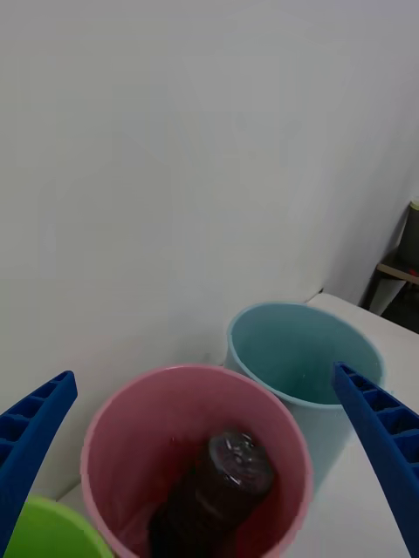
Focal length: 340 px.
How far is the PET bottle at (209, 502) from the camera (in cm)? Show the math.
True size ≈ 6.7 cm
Edges: (179, 480), (240, 525)
Size in pixels = sqrt((240 - 179)^2 + (525 - 480)^2) = 76 px
Distance from the camera = focal length * true size / size in pixels = 340 * 6.7 / 76 = 30.0 cm
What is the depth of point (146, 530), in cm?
35.8
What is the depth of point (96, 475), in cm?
25.2
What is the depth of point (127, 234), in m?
0.352
